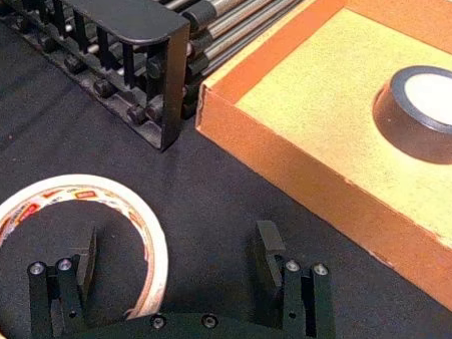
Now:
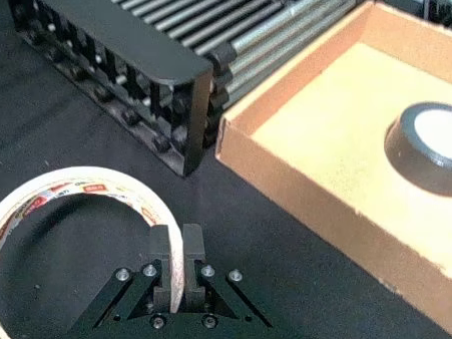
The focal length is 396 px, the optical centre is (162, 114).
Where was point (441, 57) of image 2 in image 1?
[430, 21]
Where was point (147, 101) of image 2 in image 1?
[122, 71]
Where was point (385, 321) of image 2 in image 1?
[376, 295]
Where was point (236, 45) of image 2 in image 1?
[215, 4]
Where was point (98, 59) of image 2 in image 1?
[68, 28]
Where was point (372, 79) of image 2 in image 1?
[359, 46]
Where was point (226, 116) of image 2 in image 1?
[205, 83]
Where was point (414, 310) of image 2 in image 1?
[406, 282]
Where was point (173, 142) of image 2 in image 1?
[149, 113]
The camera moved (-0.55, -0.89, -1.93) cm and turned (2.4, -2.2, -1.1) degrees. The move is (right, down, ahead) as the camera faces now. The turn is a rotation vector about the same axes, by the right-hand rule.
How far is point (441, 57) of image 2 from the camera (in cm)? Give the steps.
Match in image 1: (430, 21)
Lens distortion: small
Corrected for the turn = (430, 21) rotated by (-2.4, 2.2, 1.1) degrees = (452, 41)
Parallax in y = 41 − 57 = -16 px
Pixels from centre = 41 − 114 = -73 px
Depth = (focal length × move down − pixels from centre × move ahead) / parallax = (396 × (-0.89) − (-73) × (-1.93)) / (-16) = (-352.44 − 140.89) / (-16) = -493.33 / (-16) = 30.8 cm
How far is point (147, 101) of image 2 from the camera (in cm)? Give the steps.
Match in image 1: (122, 71)
Lens distortion: small
Corrected for the turn = (122, 71) rotated by (-2.4, 2.2, 1.1) degrees = (138, 87)
Parallax in y = 87 − 101 = -14 px
Pixels from centre = 87 − 114 = -27 px
Depth = (focal length × move down − pixels from centre × move ahead) / parallax = (396 × (-0.89) − (-27) × (-1.93)) / (-14) = (-352.44 − 52.11) / (-14) = -404.55 / (-14) = 28.9 cm
